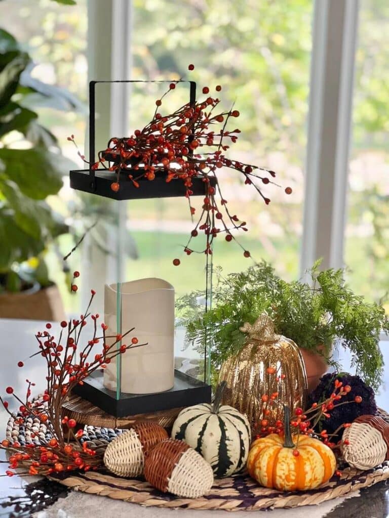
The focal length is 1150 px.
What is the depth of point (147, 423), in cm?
143.4
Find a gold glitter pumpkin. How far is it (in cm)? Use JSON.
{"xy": [264, 375], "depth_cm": 149.4}
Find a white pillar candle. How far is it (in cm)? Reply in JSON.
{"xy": [149, 330], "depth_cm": 145.9}
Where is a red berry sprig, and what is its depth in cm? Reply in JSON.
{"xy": [187, 162], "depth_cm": 144.7}
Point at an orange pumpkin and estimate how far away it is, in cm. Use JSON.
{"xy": [289, 461], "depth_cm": 136.7}
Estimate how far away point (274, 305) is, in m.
1.59
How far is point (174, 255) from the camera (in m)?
1.48
